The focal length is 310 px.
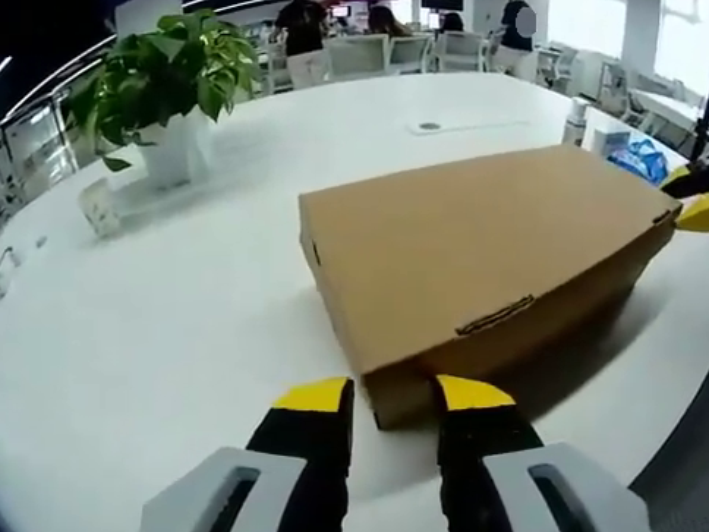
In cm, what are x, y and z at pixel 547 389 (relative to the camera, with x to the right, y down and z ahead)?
(13.5, 9.3, 18.0)

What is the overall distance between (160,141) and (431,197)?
1.507 feet

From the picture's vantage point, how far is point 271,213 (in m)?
0.376

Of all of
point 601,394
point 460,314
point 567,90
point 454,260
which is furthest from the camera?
point 567,90

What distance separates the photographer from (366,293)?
5.27 inches

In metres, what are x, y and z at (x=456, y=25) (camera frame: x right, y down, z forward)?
(1.023, -2.601, 2.473)

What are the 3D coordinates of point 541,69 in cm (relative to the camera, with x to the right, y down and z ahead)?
(267.7, -288.3, 325.2)

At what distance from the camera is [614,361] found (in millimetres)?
177

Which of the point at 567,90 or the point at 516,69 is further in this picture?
the point at 567,90

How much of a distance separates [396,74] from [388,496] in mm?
2578

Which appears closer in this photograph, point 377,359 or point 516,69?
point 377,359

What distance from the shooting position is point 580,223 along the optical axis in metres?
0.147

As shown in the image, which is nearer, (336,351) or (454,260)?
(454,260)

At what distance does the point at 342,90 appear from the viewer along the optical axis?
84.6 cm

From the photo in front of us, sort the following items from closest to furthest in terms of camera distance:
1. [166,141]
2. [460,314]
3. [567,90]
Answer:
1. [460,314]
2. [166,141]
3. [567,90]

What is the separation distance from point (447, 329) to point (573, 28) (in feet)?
19.914

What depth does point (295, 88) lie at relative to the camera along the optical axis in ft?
7.920

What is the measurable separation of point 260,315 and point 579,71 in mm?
5557

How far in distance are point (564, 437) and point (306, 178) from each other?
1.410 ft

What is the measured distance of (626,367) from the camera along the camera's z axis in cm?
16.9

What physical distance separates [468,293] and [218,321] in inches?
8.81

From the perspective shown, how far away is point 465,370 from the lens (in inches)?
5.11

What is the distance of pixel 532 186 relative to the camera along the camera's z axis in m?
0.180
